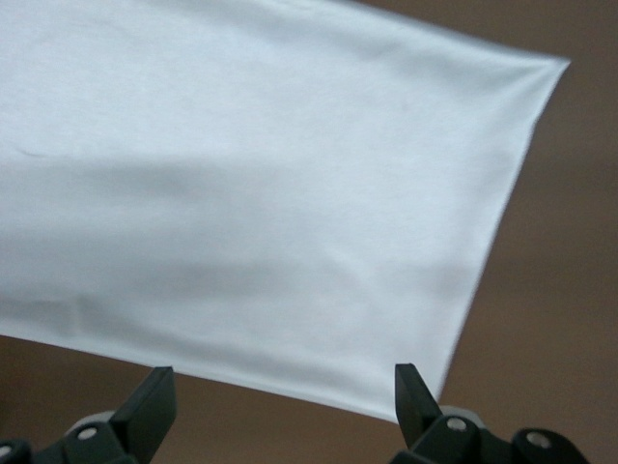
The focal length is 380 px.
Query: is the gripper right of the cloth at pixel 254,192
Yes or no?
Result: yes
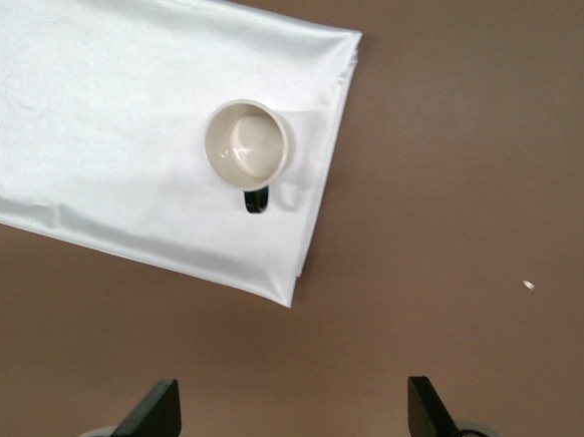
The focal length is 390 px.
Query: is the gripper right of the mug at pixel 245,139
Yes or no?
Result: yes
